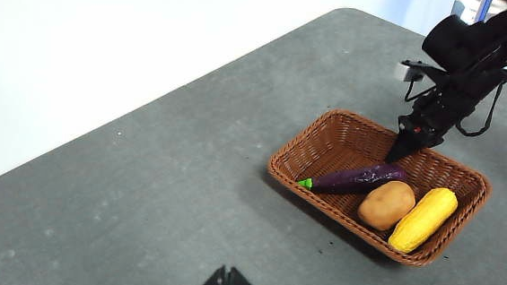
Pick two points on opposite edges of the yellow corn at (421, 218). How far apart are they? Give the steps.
Real size ≈ 4.3 cm
Edge pixels: (412, 209), (435, 231)
Apparent size = √((435 − 412)² + (231 − 209)²) = 32 px
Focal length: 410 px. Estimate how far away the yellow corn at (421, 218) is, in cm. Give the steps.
Depth = focal length × real size ÷ apparent size = 410 × 4.3 ÷ 32 = 55.1 cm
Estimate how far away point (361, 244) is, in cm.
63.4
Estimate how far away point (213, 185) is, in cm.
75.0
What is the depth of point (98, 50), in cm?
79.2
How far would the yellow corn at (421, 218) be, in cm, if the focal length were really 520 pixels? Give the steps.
Depth = focal length × real size ÷ apparent size = 520 × 4.3 ÷ 32 = 69.9 cm
